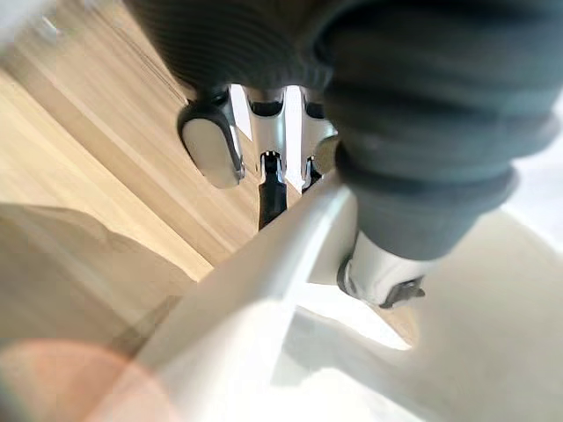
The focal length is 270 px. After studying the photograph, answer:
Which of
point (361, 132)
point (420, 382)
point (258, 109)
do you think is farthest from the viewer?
point (420, 382)

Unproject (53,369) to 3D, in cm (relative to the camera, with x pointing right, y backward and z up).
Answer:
(-6.4, -7.2, -4.1)

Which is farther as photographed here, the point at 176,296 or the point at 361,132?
the point at 176,296

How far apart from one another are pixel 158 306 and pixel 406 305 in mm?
140

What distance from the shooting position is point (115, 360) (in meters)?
0.077

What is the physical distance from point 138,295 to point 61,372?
0.157ft

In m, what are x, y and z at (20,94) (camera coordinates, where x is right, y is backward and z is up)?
(-0.121, -0.118, 0.057)

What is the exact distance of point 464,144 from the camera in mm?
46

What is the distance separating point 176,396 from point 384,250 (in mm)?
64

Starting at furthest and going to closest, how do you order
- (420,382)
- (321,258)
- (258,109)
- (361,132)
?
(420,382), (258,109), (321,258), (361,132)

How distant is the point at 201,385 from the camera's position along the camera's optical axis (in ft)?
0.191

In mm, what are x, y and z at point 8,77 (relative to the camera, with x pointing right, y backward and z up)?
(-127, -117, 64)

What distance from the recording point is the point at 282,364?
0.131m

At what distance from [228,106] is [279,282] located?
0.214 feet

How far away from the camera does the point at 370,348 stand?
16.0cm

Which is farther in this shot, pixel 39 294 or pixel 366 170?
pixel 39 294

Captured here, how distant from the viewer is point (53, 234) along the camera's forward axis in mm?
113

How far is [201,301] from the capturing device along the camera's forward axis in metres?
0.091

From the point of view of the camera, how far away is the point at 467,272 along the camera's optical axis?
167mm

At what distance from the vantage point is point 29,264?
109 millimetres

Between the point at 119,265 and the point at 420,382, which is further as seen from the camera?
the point at 420,382

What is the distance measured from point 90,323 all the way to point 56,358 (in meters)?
0.044
